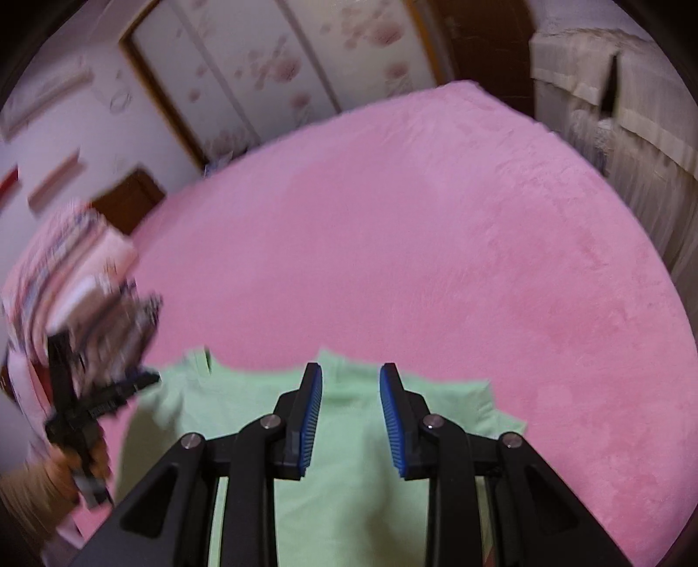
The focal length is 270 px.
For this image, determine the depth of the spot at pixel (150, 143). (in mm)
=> 1378 mm
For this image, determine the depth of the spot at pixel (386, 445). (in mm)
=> 162 mm
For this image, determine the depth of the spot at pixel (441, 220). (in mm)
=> 281 mm
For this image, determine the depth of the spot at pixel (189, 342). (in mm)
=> 347 mm
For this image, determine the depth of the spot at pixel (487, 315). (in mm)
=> 193 mm
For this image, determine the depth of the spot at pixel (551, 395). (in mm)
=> 136 mm
